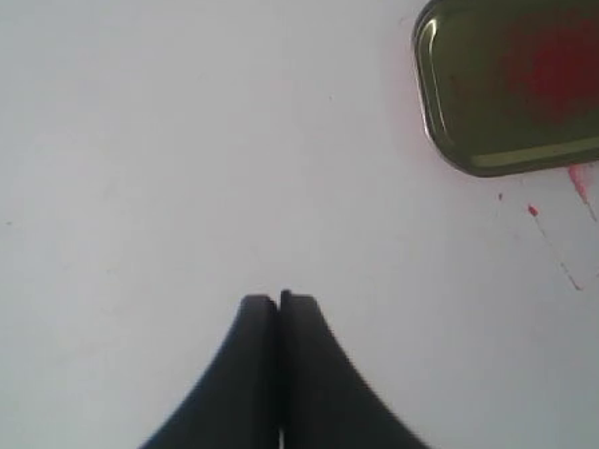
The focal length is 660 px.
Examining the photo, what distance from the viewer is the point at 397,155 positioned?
29.6 cm

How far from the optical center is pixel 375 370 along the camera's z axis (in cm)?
29.5

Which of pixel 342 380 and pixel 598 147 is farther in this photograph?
pixel 598 147

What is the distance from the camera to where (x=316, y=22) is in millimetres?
296

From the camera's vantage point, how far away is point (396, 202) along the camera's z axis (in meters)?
0.296

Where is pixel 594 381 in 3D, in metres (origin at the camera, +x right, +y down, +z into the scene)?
(0.125, 0.066, 0.297)

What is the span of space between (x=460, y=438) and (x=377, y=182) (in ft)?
0.375

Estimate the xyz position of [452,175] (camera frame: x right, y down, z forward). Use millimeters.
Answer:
(68, -22, 296)

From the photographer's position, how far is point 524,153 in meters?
0.295

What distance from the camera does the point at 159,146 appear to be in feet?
0.966

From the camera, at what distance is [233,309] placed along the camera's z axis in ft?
0.966

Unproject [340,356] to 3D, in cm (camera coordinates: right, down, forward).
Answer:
(0.6, 1.8, 9.5)

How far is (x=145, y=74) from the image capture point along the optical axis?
11.61 inches

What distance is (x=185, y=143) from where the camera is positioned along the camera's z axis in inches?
11.60

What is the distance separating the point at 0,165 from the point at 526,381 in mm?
251

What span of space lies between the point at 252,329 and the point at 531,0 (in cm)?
25.1

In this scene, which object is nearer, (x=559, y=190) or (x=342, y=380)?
(x=342, y=380)

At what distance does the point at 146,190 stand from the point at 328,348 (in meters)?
0.213

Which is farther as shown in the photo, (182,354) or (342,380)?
(182,354)

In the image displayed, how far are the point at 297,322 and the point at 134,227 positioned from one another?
0.671 feet

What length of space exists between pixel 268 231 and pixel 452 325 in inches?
3.54
